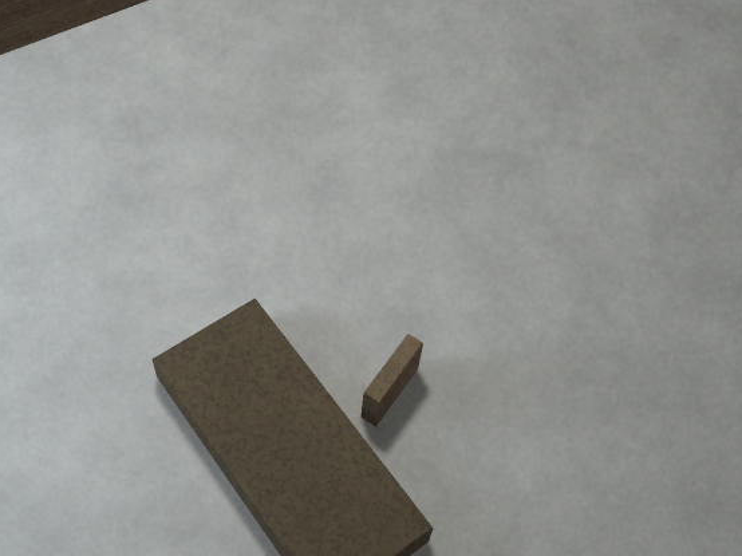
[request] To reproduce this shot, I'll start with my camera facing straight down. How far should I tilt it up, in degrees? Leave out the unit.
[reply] 31
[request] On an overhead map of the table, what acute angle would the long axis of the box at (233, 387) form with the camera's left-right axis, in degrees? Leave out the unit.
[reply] 53
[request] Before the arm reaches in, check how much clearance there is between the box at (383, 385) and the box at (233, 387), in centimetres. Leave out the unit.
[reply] 1.8
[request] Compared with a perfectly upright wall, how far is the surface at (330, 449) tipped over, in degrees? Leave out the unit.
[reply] 90
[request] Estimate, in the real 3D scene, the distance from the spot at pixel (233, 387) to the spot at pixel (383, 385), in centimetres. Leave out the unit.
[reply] 11.6
